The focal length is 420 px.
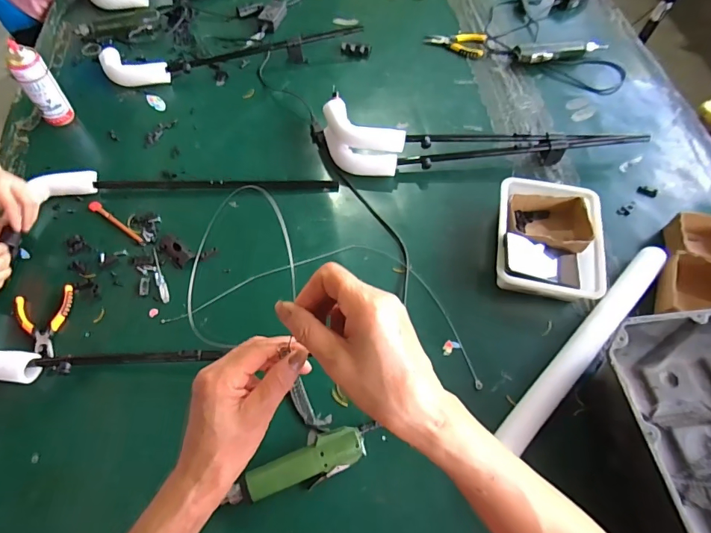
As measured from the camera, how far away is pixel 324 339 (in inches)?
10.69

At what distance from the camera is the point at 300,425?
66.8cm

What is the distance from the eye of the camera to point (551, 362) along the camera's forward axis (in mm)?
738

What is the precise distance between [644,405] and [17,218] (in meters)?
1.13

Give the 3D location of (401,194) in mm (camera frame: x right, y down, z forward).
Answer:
(97, -156, 926)

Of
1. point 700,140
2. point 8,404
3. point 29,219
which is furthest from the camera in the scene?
point 700,140

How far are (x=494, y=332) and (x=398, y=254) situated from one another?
0.23m

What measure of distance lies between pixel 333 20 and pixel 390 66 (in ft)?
0.84

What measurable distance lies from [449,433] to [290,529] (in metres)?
0.47

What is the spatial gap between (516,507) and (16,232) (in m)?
0.90

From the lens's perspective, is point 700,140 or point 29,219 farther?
point 700,140

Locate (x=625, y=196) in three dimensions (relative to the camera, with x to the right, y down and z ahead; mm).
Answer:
(573, -149, 949)

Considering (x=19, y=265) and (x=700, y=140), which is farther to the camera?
(x=700, y=140)

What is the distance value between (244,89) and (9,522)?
97.8 centimetres

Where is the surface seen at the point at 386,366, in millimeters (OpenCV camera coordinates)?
(18, 60, 255)

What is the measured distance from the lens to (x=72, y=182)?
0.85 m

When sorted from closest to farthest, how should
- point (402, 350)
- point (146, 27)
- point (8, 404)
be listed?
point (402, 350), point (8, 404), point (146, 27)

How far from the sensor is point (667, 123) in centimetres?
106.6

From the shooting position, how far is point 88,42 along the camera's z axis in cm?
112.4

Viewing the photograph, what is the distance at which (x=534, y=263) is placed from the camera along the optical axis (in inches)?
35.08

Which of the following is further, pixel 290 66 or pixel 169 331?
pixel 290 66

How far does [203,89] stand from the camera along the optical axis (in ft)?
3.45

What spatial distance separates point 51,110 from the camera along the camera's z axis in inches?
35.96
